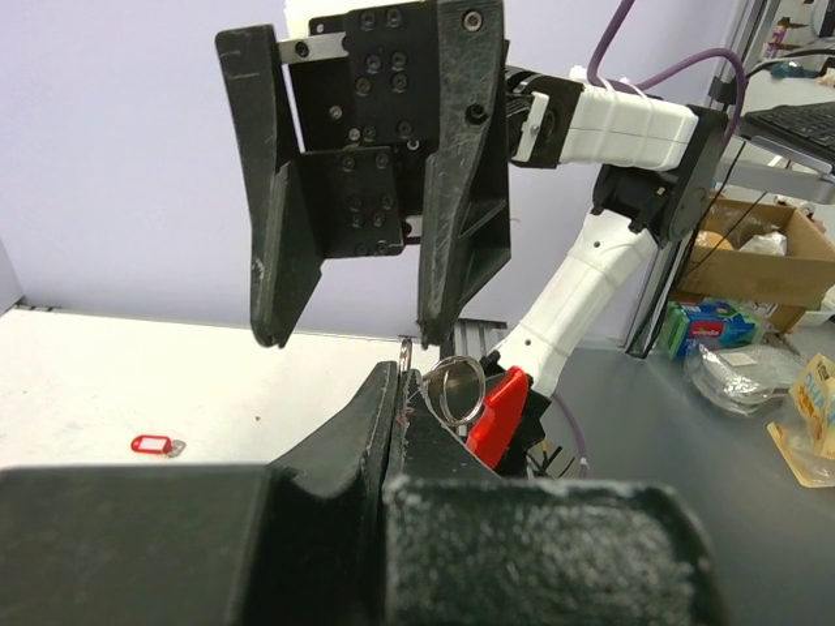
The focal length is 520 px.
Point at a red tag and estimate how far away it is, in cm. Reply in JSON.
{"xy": [146, 444], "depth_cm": 60.8}
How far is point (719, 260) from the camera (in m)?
0.82
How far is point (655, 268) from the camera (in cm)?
75.2
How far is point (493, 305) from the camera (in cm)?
84.8
